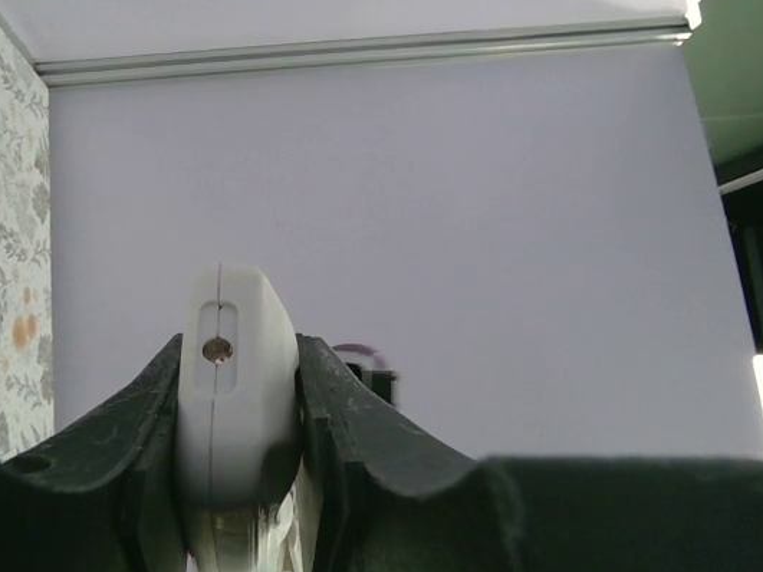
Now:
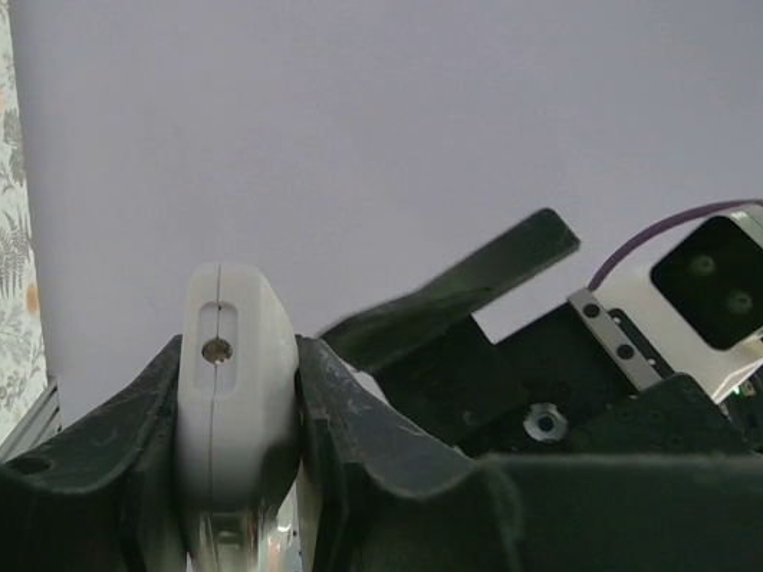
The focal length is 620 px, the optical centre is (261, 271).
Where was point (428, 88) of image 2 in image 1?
[415, 300]
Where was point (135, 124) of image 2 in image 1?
[155, 345]
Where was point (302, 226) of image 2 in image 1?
hidden
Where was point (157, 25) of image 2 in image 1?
[175, 261]
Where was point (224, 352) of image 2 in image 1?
moved
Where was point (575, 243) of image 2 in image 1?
moved
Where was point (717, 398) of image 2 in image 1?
hidden
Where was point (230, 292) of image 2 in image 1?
moved
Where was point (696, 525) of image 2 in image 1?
on the gripper
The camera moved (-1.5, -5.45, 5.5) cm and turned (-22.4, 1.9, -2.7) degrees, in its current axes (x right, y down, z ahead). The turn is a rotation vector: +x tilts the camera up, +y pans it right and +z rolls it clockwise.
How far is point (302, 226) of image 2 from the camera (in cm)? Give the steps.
In image 1: hidden, so can't triangulate
Depth by eye ~ 79.6 cm
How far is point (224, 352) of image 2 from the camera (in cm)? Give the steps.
In image 1: it moved, so can't triangulate
Depth by eye ~ 10.7 cm
